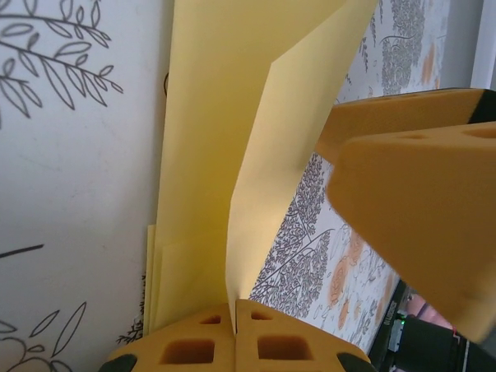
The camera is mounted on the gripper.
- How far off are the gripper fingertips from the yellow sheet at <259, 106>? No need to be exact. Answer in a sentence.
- I'd put it at 0.06 m.
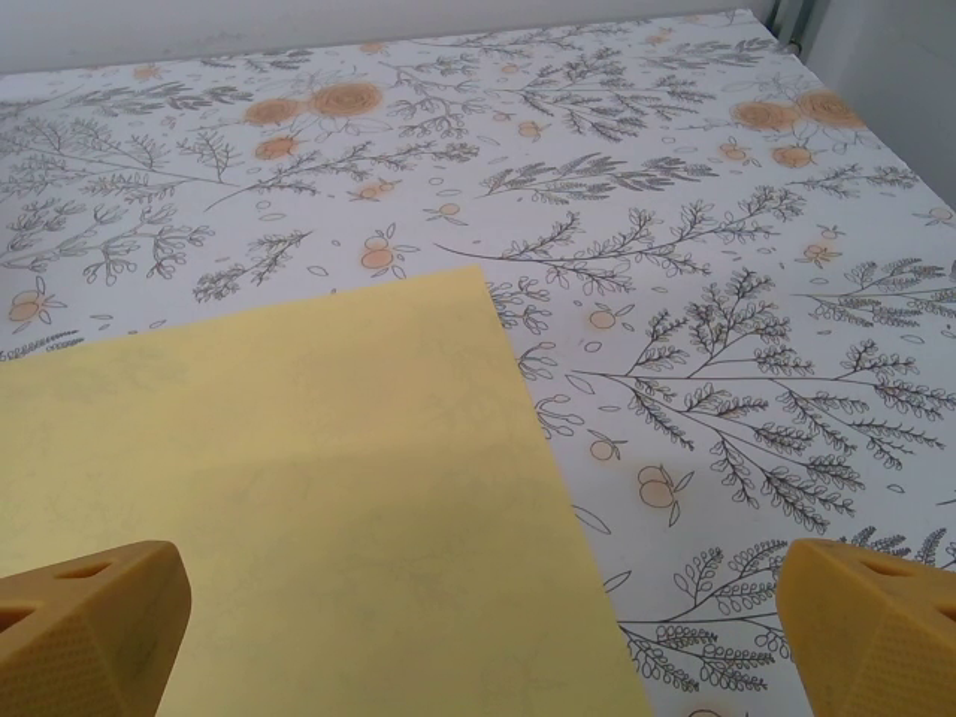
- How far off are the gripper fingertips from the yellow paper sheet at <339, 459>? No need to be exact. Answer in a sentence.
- I'd put it at 0.10 m.
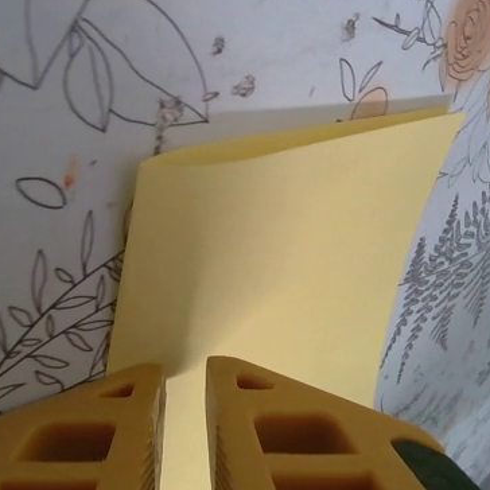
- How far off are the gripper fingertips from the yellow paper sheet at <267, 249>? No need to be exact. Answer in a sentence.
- I'd put it at 0.03 m.
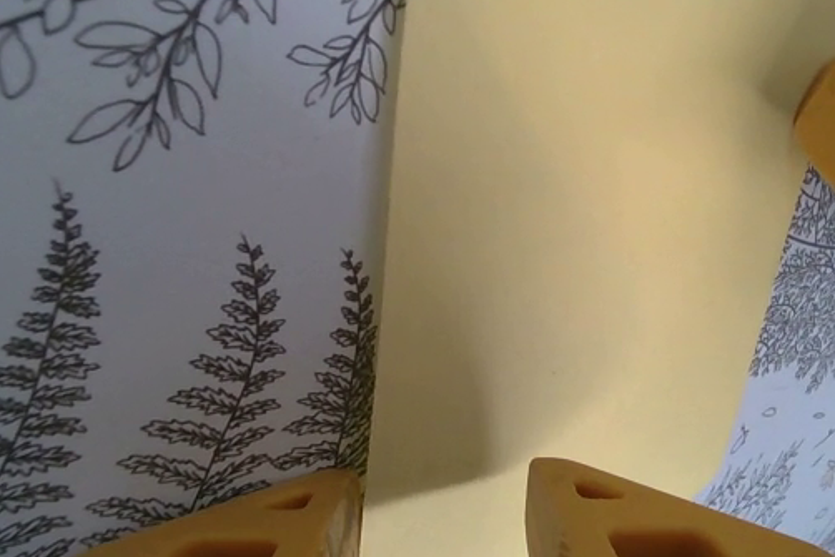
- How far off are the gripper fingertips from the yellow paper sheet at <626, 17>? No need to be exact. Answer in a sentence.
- I'd put it at 0.07 m.
